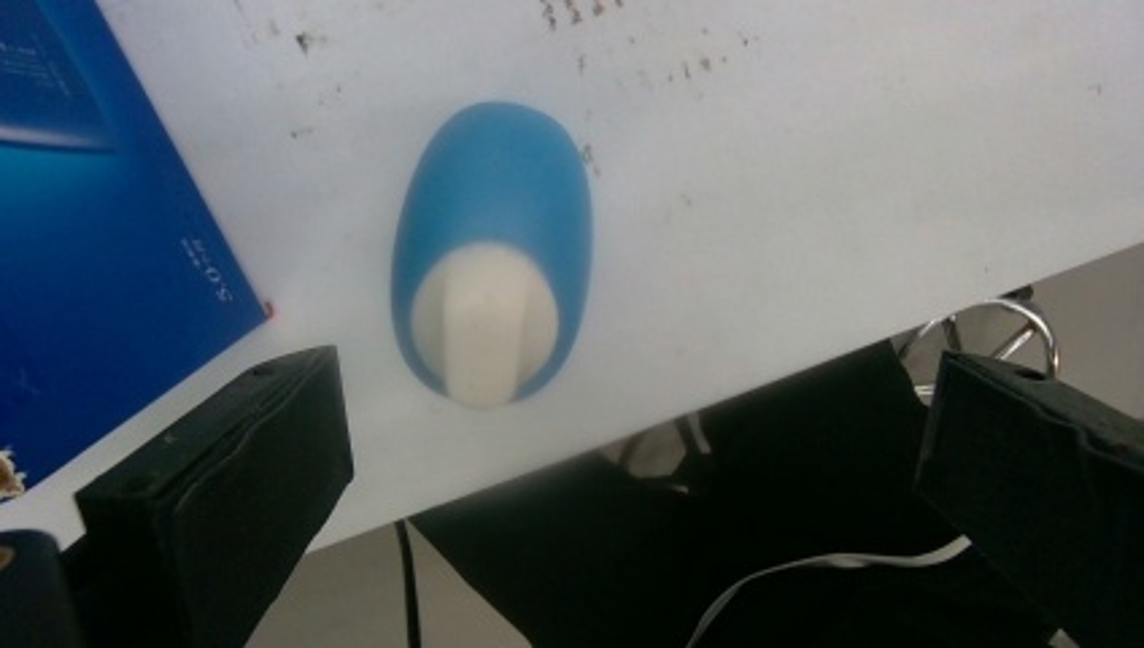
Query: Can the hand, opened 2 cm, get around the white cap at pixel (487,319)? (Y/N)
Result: N
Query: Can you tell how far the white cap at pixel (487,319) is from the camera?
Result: 12.4 cm
